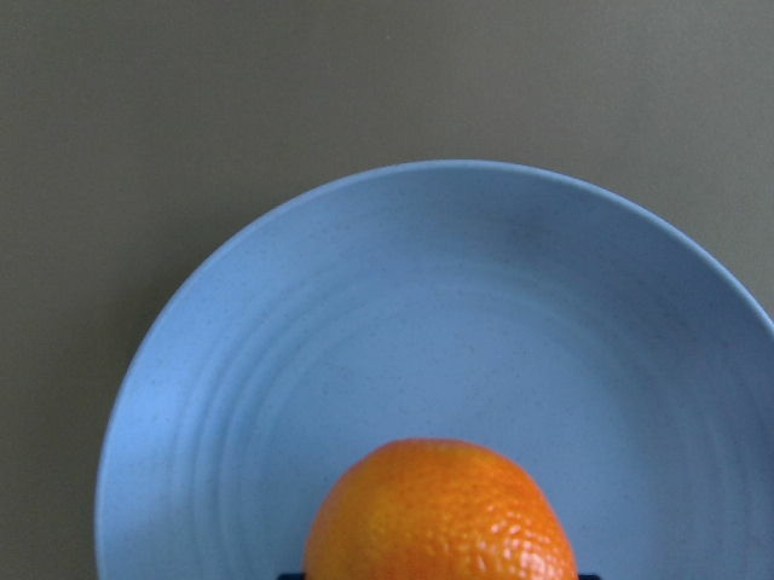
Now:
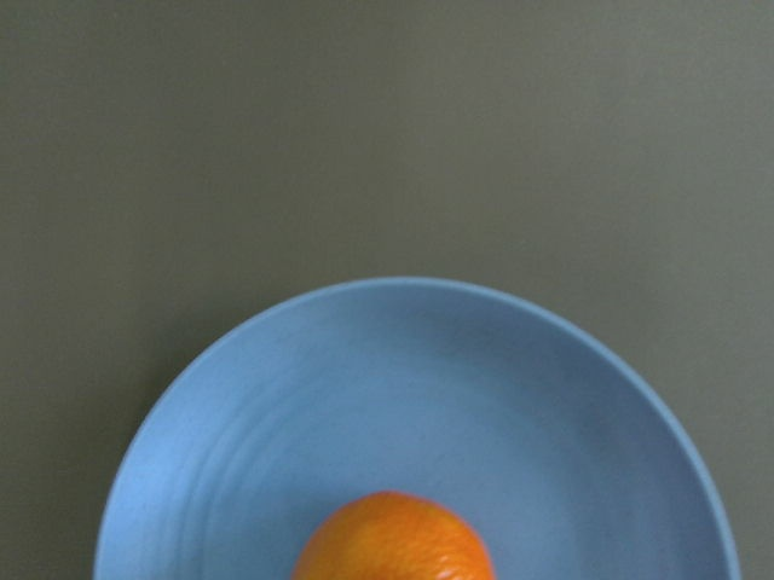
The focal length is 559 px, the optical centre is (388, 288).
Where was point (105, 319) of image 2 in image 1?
[120, 216]
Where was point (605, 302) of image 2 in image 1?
[689, 207]
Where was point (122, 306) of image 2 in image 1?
[140, 201]
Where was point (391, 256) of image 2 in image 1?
[448, 152]
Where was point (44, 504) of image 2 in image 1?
[44, 422]
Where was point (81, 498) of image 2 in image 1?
[88, 416]
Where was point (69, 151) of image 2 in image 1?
[83, 27]
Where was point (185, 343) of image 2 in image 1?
[211, 245]
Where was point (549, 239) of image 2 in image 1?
[629, 136]
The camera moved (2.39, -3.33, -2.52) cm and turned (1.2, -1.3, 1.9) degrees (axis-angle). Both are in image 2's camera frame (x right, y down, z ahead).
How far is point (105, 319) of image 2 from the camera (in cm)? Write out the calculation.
Same point in image 1: (120, 216)
Lens distortion: small
With the camera's turn undone = (120, 216) rotated by (-1.2, 1.3, -1.9) degrees = (134, 237)
Parallax in y = 237 - 319 = -82 px
Pixels from centre = 237 - 288 = -51 px
Depth = (focal length × move down - pixels from centre × move ahead) / parallax = (559 × (-3.33) - (-51) × (-2.52)) / (-82) = (-1861.47 - 128.52) / (-82) = -1989.99 / (-82) = 24.3 cm
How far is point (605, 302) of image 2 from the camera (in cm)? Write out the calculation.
Same point in image 1: (689, 207)
Lens distortion: small
With the camera's turn undone = (689, 207) rotated by (-1.2, 1.3, -1.9) degrees = (702, 208)
Parallax in x = 702 - 605 = 97 px
Pixels from centre = 702 - 388 = 314 px
Depth = (focal length × move right - pixels from centre × move ahead) / parallax = (559 × 2.39 - 314 × (-2.52)) / 97 = (1336.01 - (-791.28)) / 97 = 2127.29 / 97 = 21.9 cm
